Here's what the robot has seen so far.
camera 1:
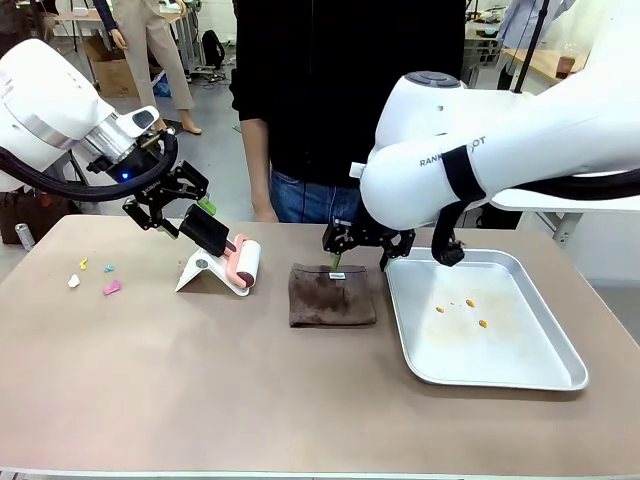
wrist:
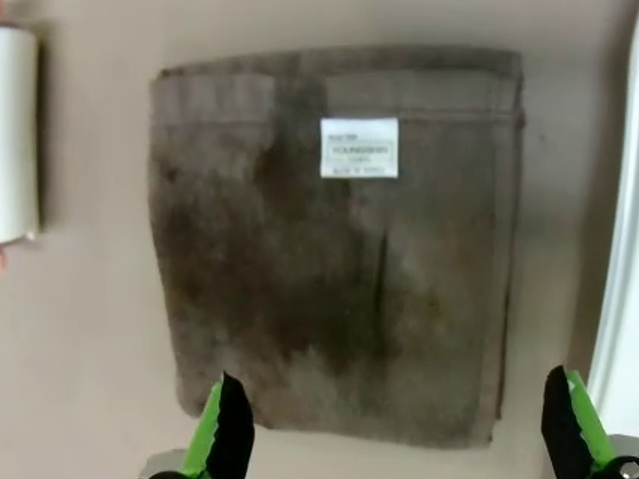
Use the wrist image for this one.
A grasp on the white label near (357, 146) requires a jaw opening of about 3 cm.
